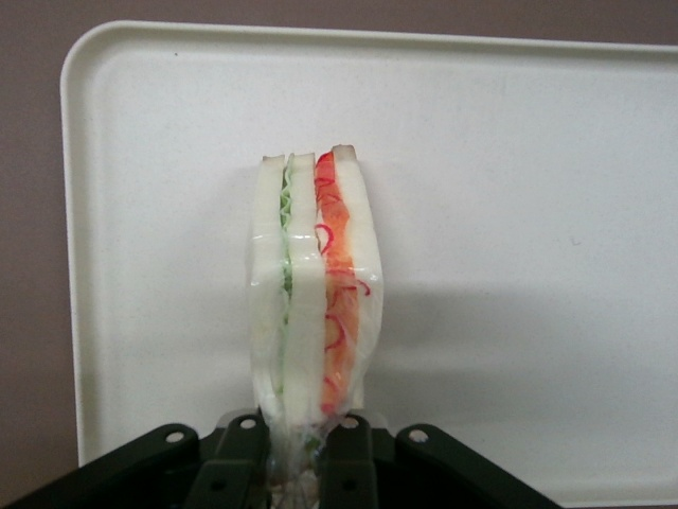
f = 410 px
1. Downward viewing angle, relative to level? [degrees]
~85 degrees
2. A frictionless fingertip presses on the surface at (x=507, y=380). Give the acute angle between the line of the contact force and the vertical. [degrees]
~1 degree
